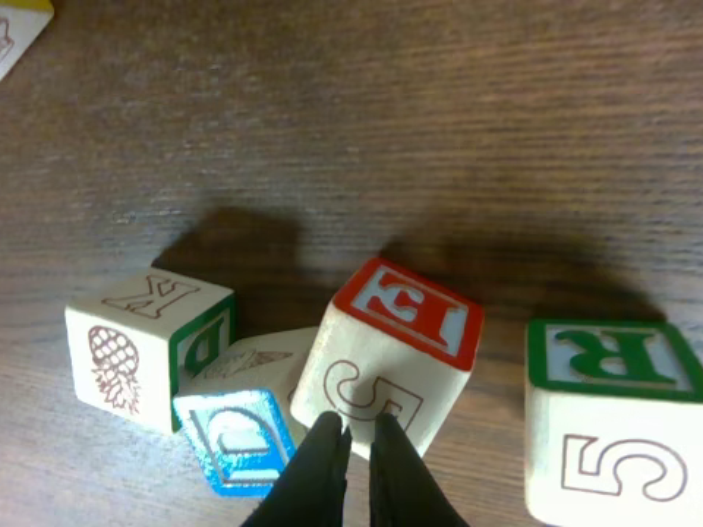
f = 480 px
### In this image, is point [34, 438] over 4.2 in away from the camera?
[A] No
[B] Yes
B

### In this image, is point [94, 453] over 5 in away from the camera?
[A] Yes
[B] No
A

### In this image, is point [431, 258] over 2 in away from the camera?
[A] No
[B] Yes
B

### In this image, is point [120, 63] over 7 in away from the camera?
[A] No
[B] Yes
A

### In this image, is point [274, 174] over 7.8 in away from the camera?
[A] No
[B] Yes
A

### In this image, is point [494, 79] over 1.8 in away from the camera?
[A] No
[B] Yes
B

